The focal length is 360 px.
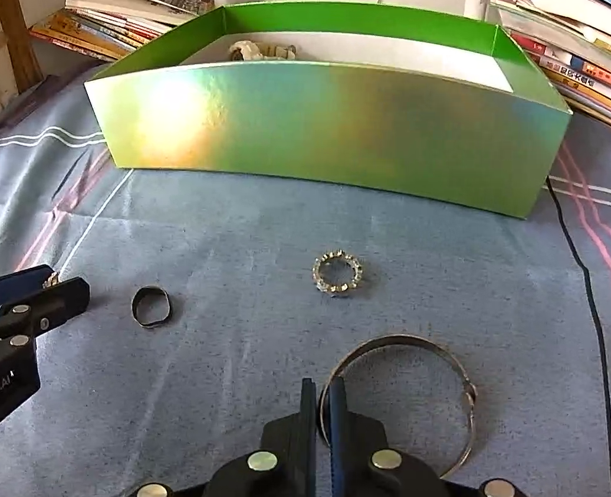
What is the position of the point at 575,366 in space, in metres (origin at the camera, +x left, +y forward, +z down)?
(-0.119, 0.120, 0.048)

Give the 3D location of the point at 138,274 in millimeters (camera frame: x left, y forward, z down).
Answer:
(84, 169, 11)

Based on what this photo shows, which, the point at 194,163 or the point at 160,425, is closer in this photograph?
the point at 160,425

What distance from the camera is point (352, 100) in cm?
16.1

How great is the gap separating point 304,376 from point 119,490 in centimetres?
8.6

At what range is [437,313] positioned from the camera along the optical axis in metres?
0.14

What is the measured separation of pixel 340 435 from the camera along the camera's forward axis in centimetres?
8.5

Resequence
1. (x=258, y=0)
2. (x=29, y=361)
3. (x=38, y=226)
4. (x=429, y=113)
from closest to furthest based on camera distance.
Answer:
1. (x=29, y=361)
2. (x=429, y=113)
3. (x=38, y=226)
4. (x=258, y=0)

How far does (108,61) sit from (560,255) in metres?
0.59

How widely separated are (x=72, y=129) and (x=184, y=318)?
0.29 m

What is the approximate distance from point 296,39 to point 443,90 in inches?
9.22

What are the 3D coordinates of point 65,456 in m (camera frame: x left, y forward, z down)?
(0.102, 0.107, 0.081)

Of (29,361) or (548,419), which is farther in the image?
(548,419)

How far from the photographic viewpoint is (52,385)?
0.424ft

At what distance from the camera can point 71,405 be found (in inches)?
4.85

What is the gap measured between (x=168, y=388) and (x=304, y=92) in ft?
0.47

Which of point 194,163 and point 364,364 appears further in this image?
point 194,163

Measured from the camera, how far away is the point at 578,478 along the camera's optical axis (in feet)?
0.29

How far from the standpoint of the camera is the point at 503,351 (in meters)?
0.13

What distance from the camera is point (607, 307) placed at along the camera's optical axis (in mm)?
135

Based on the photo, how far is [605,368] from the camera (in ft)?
0.38

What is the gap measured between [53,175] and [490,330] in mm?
329

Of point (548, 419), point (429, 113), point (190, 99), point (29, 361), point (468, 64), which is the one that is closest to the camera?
point (29, 361)
